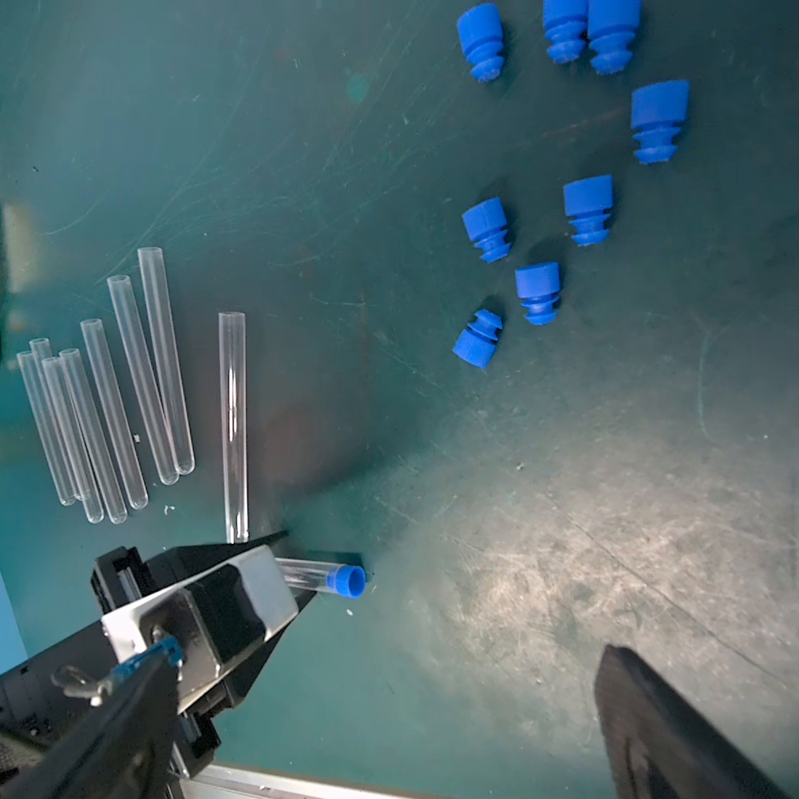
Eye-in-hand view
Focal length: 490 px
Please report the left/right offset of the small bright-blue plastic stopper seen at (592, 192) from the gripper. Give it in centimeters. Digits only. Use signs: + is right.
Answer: +7.2
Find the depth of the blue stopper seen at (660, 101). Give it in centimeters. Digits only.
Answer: 15.2
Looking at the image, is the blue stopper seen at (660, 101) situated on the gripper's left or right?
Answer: right
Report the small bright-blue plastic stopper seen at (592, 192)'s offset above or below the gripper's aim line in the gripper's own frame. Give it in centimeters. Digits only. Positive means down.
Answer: -7.4
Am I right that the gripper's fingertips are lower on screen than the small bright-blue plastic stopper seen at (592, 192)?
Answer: yes
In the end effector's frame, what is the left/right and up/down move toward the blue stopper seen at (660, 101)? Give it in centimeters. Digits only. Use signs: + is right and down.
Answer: +8.7, -9.9
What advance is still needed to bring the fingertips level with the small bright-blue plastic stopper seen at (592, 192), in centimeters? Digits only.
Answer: 11.9
